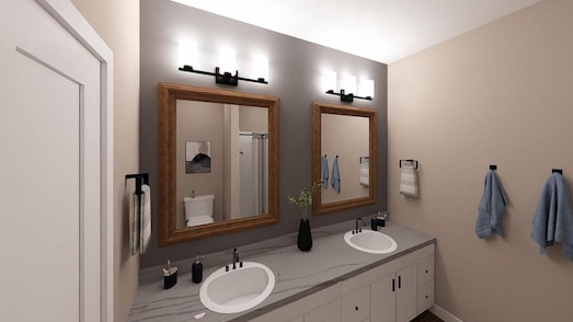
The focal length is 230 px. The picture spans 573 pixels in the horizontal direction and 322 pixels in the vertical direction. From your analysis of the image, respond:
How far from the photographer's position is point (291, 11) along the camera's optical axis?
1697 mm

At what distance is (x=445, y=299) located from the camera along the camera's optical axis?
202 centimetres

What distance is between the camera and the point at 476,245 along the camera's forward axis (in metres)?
1.82

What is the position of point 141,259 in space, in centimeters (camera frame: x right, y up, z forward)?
(-90, -62, 144)

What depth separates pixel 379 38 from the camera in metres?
2.06

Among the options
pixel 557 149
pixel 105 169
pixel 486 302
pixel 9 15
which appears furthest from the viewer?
pixel 486 302

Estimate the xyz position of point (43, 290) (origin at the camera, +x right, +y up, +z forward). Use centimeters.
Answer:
(-60, -32, 57)

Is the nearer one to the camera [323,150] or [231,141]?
[231,141]

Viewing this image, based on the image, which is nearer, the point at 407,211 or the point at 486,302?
the point at 486,302

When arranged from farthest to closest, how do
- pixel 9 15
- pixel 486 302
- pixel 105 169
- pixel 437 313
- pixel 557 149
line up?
pixel 437 313 > pixel 486 302 > pixel 557 149 > pixel 105 169 > pixel 9 15

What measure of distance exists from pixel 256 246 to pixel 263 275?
0.27 metres

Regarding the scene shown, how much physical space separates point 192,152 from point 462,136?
2171 mm

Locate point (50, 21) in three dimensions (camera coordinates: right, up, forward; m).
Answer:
(-0.58, 0.34, 0.61)

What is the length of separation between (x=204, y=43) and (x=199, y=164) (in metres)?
0.85

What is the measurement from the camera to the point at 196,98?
5.28ft

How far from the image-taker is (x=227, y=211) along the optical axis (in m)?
1.71

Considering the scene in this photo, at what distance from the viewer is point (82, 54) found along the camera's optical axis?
30.2 inches

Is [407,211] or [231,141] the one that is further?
[407,211]

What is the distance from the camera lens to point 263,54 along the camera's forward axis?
189 cm

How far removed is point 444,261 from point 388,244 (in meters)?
0.56

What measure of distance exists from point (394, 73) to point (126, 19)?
2368 millimetres

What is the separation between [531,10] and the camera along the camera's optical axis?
1555 millimetres

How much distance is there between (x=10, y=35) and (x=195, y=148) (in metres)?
1.14
